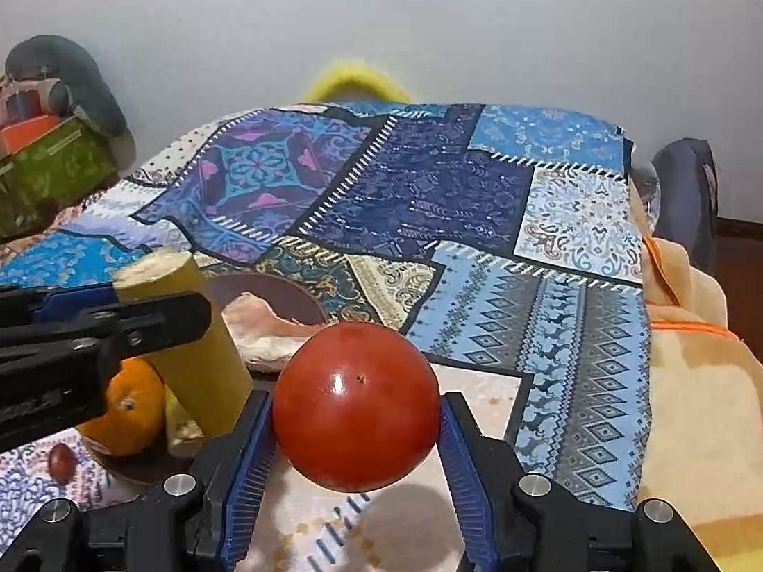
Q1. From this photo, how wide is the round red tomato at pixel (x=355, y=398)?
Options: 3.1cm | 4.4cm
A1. 4.4cm

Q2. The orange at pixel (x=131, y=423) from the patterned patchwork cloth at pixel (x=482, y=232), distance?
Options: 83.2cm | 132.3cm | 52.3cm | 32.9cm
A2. 32.9cm

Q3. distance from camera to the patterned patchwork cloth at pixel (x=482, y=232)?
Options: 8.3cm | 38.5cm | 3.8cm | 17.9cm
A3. 38.5cm

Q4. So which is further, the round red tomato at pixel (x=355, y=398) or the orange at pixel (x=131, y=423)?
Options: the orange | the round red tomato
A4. the orange

